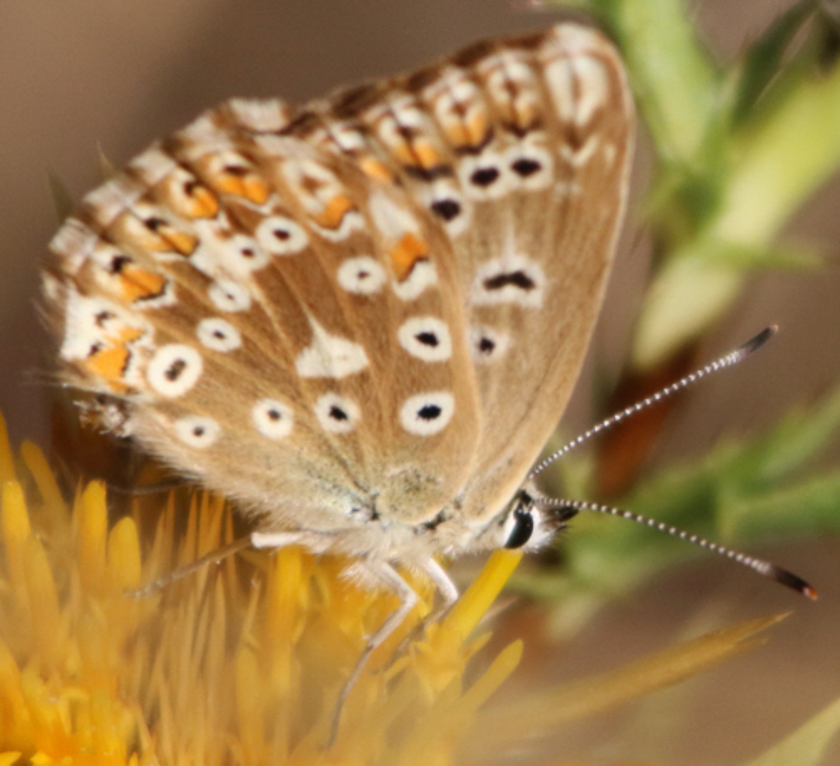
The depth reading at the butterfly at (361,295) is 2 inches.
